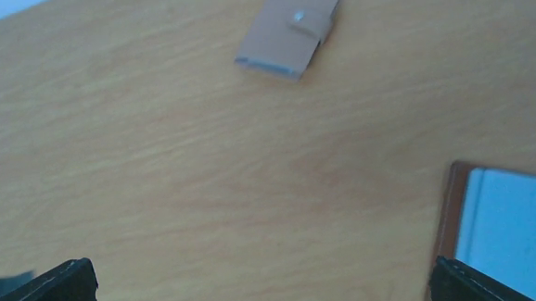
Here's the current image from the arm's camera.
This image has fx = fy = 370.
move needed by the fingertips to reach the small brown wallet near (292, 24), gripper frame -> 2.8 centimetres to the right / 3.0 centimetres up / 29.4 centimetres forward
